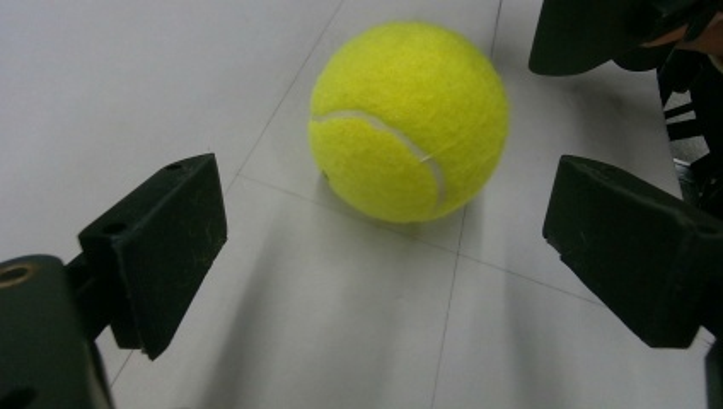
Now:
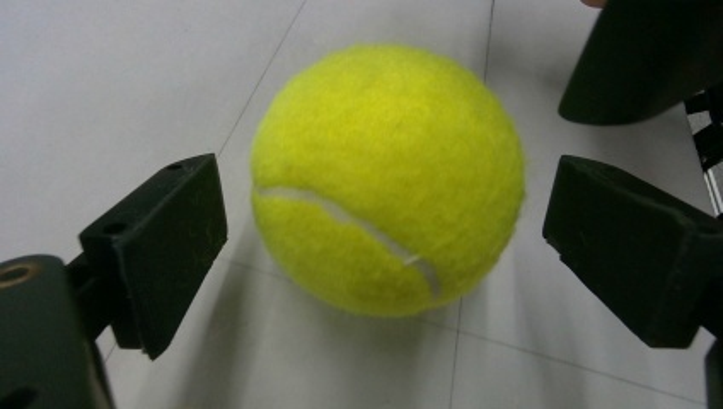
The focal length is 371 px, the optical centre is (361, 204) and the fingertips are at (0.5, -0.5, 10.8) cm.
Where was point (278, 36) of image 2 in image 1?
[320, 28]
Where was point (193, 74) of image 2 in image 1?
[252, 54]
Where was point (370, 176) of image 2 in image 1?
[401, 98]
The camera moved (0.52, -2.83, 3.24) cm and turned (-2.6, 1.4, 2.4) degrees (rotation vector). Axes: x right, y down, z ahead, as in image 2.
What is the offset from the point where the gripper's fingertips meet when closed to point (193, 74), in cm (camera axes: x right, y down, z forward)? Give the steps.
Match in image 1: (252, 54)
Lens distortion: small
Without the rotation = (252, 54) rotated by (2.6, -1.4, -2.4) degrees = (233, 38)
Shift in x = 233 - 193 = 40 px
Pixels from centre = 233 - 361 = -128 px
Depth = (focal length * move right - pixels from centre * move ahead) / shift = (371 * 0.52 - (-128) * 3.24) / 40 = (192.92 - (-414.72)) / 40 = 607.64 / 40 = 15.2 cm
Right of the camera = (x - centre x) * depth / focal length = (193 - 361) * 15.2 / 371 = -6.9 cm
Down from the camera = (y - centre y) * depth / focal length = (74 - 204) * 15.2 / 371 = -5.3 cm
From the fingertips = (right, down, depth) - fingertips = (-6.9, -5.3, 15.2) - (0.5, -0.5, 10.8) = (-7.4, -4.8, 4.4) cm
Between the fingers? no
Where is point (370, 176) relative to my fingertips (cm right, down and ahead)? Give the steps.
Match in image 1: (401, 98)
Lens distortion: small
Without the rotation = (401, 98) rotated by (2.6, -1.4, -2.4) degrees = (387, 78)
Shift in y = 78 - 176 = -98 px
Pixels from centre = 78 - 204 = -126 px
Depth = (focal length * move down - pixels from centre * move ahead) / shift = (371 * (-2.83) - (-126) * 3.24) / (-98) = (-1049.93 - (-408.24)) / (-98) = -641.69 / (-98) = 6.5 cm
Right of the camera = (x - centre x) * depth / focal length = (370 - 361) * 6.5 / 371 = 0.2 cm
Down from the camera = (y - centre y) * depth / focal length = (176 - 204) * 6.5 / 371 = -0.5 cm
From the fingertips = (right, down, depth) - fingertips = (0.2, -0.5, 6.5) - (0.5, -0.5, 10.8) = (-0.3, 0.0, -4.3) cm
Between the fingers? maybe
